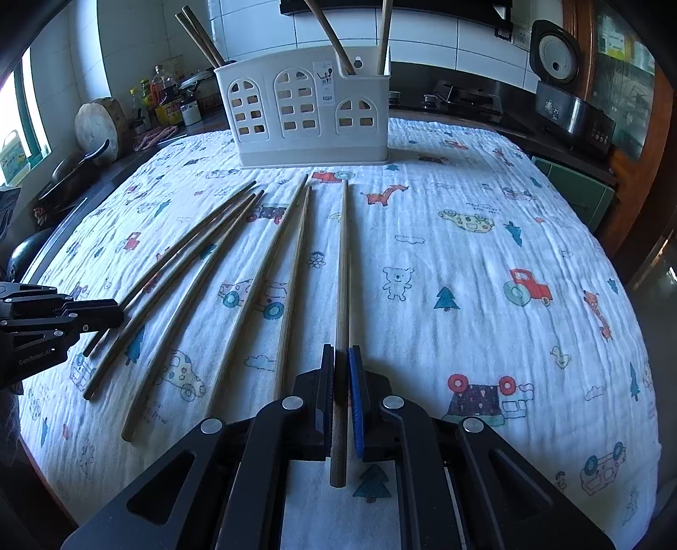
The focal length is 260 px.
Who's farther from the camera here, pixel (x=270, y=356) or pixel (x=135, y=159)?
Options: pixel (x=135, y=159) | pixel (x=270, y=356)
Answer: pixel (x=135, y=159)
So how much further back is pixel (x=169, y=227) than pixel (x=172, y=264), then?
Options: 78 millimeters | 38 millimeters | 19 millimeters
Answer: 38 millimeters
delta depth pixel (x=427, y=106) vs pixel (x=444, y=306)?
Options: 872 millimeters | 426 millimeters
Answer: 426 millimeters
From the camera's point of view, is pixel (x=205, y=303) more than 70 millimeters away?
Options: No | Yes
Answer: Yes
